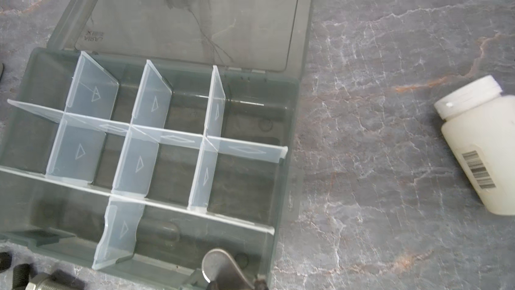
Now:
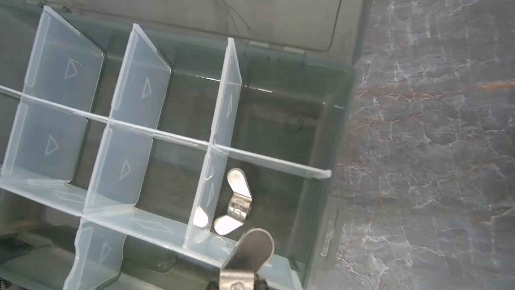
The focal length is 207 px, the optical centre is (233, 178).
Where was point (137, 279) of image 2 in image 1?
[148, 257]
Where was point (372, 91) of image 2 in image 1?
[321, 97]
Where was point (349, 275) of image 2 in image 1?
[317, 234]
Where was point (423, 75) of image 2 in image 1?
[355, 84]
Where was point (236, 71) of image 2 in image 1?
[220, 88]
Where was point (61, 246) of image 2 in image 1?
[82, 237]
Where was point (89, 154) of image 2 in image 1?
[107, 160]
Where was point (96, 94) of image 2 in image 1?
[113, 112]
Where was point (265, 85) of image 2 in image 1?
[243, 98]
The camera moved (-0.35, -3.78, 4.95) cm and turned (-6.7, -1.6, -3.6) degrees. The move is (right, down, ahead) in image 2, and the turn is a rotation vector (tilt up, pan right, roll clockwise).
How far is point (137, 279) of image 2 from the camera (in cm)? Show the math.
Same point in image 1: (148, 257)
Lens distortion: small, but non-square pixels can throw off triangulation
Depth ≈ 18.8 cm
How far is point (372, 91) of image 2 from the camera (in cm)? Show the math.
Same point in image 1: (321, 97)
Lens distortion: small, but non-square pixels can throw off triangulation
Depth ≈ 17.0 cm
